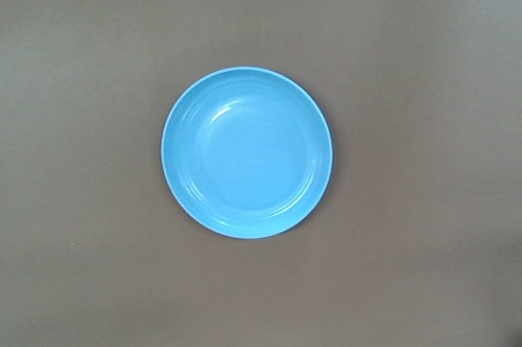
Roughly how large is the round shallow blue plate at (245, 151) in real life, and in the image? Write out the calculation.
Real size ≈ 20.0 cm
Edge pixels: (246, 67), (246, 238)
Size in the image = 238 − 67 = 171 px
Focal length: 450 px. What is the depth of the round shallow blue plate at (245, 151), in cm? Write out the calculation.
Distance from the camera = focal length × real size ÷ size in the image = 450 × 20.0 ÷ 171 = 52.6 cm
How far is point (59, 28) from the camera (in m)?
0.515
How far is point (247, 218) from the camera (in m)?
0.559
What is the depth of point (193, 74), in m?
0.523
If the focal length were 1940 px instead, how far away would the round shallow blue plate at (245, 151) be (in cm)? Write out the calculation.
Distance from the camera = focal length × real size ÷ size in the image = 1940 × 20.0 ÷ 171 = 226.9 cm
